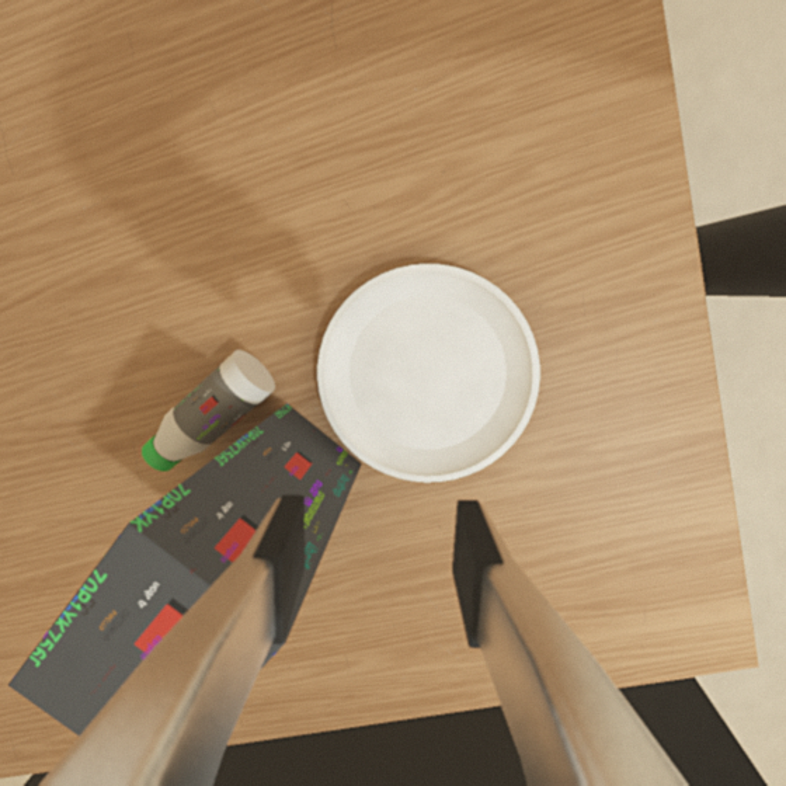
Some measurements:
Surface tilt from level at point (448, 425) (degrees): 0 degrees
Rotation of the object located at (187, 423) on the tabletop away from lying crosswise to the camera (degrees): 40 degrees
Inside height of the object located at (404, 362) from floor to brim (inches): 0.6 inches
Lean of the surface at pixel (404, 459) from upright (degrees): 53 degrees
